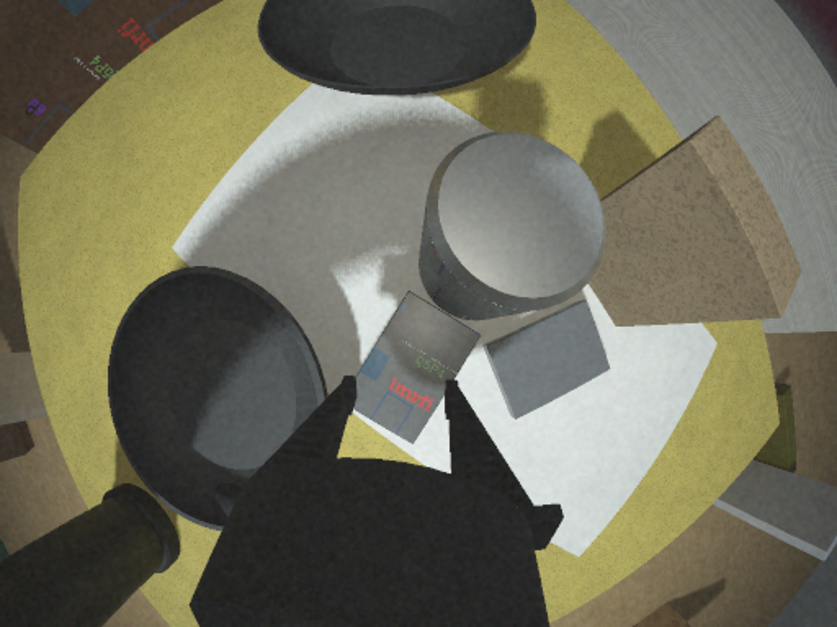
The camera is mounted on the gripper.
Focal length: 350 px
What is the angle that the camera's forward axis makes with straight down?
4°.
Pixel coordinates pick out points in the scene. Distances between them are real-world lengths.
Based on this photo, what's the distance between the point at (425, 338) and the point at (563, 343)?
9.3 centimeters.
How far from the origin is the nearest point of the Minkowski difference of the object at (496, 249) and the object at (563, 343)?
1.4 centimeters.
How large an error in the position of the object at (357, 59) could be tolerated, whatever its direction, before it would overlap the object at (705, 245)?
10.5 centimeters.
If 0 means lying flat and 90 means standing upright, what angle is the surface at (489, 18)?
45°.
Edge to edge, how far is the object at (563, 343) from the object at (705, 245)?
1.5 centimeters.
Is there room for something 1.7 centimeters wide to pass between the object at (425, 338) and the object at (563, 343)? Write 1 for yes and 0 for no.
0
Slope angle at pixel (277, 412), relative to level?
0°.
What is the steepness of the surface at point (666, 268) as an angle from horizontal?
90°.
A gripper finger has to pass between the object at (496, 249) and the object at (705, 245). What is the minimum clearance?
2.8 centimeters.
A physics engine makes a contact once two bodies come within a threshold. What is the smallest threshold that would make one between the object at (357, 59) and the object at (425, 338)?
12.2 centimeters.
